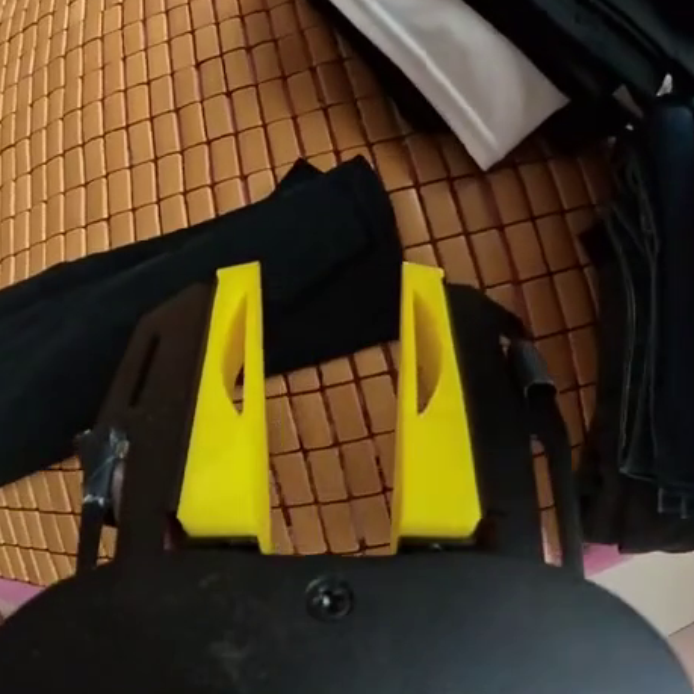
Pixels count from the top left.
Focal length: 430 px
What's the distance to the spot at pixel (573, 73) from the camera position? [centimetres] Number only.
17.1

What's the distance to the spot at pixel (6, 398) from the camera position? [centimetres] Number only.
29.9

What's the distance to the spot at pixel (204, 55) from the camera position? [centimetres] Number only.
27.7

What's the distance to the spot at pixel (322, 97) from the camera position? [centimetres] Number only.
26.8

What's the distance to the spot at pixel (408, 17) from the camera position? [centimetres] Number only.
18.5

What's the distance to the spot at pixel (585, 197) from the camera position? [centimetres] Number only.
25.0

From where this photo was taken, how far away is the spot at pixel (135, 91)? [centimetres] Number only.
28.4

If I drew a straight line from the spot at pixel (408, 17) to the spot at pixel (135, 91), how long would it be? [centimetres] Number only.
23.8

